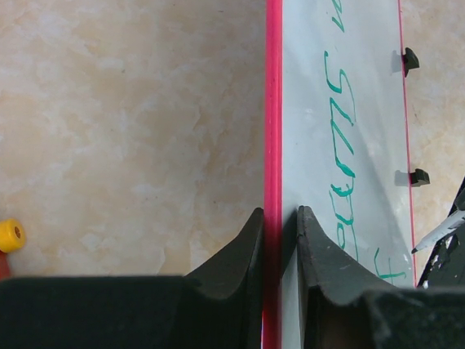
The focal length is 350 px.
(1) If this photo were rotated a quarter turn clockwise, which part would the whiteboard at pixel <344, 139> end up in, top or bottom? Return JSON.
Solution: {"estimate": "bottom"}
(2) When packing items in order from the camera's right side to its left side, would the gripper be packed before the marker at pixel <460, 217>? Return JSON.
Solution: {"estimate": "no"}
